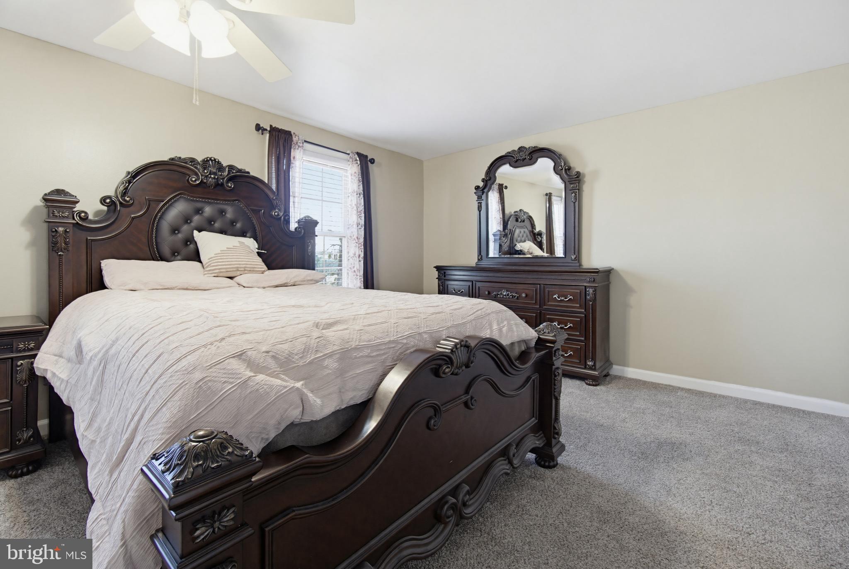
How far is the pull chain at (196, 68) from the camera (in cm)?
142.0
